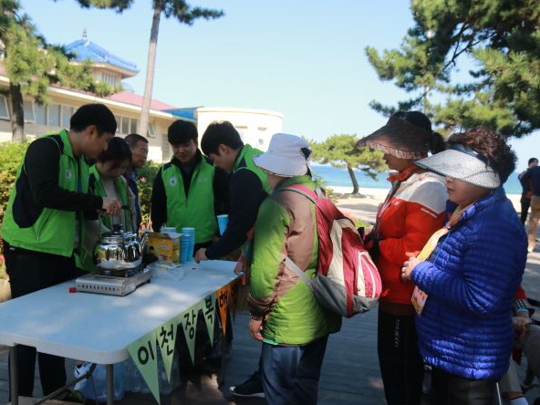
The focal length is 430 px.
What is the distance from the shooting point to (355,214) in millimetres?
16017

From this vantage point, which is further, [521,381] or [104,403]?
[521,381]

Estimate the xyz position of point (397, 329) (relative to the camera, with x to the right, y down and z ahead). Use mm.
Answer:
(717, 717, 2445)

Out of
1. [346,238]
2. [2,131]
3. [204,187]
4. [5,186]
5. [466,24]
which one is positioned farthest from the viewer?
[2,131]

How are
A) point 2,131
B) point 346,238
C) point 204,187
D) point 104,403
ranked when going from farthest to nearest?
point 2,131 > point 204,187 > point 104,403 > point 346,238

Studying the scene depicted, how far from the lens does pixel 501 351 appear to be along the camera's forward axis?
1861 millimetres

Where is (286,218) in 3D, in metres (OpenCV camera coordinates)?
(0.08, 0.08, 2.14)

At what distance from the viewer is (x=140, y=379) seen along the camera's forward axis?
3.15 meters

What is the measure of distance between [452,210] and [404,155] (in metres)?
0.40

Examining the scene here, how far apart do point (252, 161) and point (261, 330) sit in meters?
1.08

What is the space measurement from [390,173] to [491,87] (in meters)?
7.90

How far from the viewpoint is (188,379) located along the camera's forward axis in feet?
11.2

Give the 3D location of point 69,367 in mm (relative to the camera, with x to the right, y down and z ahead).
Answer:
(-1609, 1323, 3496)

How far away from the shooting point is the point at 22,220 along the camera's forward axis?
7.88 ft

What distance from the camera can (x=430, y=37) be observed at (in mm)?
12498

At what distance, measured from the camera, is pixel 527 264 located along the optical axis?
323 inches

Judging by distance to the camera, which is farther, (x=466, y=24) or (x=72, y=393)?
(x=466, y=24)

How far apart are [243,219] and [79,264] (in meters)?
1.09

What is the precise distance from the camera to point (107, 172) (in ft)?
9.96

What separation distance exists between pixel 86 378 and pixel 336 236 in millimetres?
1717

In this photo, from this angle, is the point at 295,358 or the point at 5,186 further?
the point at 5,186

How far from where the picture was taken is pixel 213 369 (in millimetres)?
3513

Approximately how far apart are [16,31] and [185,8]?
7.28 meters
